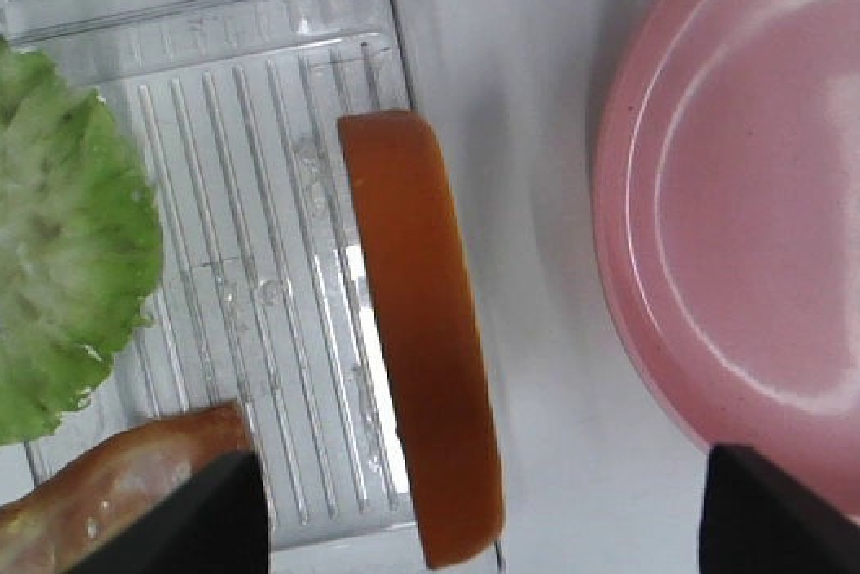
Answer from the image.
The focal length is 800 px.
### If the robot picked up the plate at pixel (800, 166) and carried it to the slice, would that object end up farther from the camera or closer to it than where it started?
closer

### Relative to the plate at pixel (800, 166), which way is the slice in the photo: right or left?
left

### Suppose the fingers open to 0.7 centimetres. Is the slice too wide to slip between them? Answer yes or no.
yes

